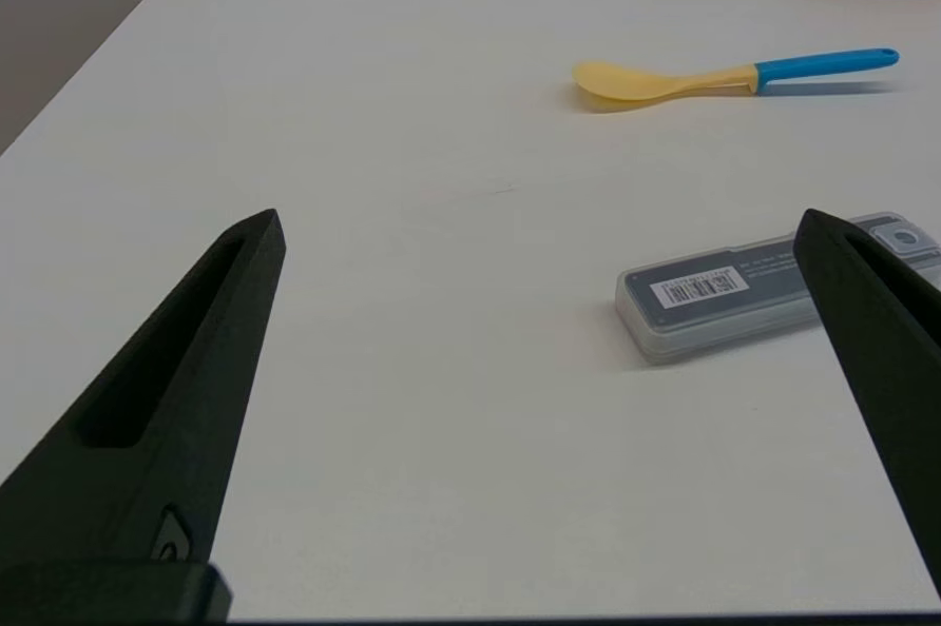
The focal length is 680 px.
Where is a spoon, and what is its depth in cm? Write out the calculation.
Position in the image: (611, 81)
Opposite edges: (576, 82), (864, 70)
Span in pixels = sqrt((864 - 576)**2 + (82 - 70)**2) = 288 px
Physical span ~ 15.9 cm
Distance from the camera = focal length * physical span / span in pixels = 680 * 15.9 / 288 = 37.5 cm
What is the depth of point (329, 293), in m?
0.279
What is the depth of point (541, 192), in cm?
32.4
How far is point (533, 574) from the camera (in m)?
0.188
